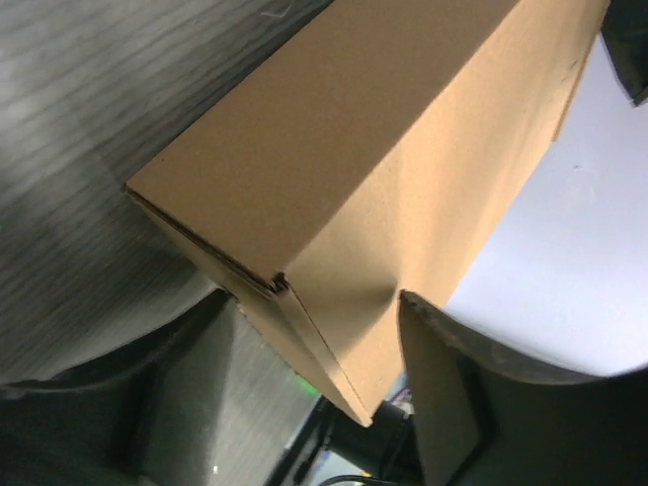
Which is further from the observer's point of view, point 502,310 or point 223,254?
point 502,310

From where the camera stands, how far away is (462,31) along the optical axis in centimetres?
12.5

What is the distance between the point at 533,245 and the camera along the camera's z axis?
0.519 m

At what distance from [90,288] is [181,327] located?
0.032 meters

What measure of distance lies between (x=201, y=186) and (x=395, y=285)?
0.076 m

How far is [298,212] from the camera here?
0.095 meters

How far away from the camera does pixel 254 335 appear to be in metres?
0.203

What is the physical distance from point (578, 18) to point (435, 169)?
136 mm

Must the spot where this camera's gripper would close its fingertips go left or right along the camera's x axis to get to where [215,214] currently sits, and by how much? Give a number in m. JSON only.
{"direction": "left", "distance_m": 0.023}

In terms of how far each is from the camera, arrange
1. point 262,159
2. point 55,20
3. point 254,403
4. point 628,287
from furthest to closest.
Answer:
point 628,287 > point 254,403 > point 262,159 > point 55,20

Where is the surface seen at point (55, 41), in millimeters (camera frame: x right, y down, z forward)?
(-55, -42, 80)

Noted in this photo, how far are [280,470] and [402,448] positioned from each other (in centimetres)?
10.0

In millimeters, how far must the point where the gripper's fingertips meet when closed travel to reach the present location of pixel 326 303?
41

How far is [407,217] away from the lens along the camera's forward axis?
5.07 inches

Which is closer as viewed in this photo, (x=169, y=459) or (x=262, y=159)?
(x=169, y=459)

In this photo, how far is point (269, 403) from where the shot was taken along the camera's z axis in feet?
0.825

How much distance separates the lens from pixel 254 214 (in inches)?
3.77

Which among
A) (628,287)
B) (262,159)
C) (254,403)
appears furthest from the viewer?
(628,287)

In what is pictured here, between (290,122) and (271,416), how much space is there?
0.212 meters

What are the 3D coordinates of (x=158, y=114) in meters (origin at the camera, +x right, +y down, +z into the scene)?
(-0.045, -0.035, 0.108)

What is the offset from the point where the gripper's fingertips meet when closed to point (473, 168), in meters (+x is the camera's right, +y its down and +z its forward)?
(0.065, -0.050, 0.014)

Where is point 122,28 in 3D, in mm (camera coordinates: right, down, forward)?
(-47, -50, 91)

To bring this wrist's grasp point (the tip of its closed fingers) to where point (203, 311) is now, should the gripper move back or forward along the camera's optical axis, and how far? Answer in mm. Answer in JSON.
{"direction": "back", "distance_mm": 38}

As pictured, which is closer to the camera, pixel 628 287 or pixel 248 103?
pixel 248 103

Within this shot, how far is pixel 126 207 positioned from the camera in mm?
109

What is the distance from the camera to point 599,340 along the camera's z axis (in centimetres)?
57.4

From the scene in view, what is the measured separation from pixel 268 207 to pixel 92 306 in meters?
0.059
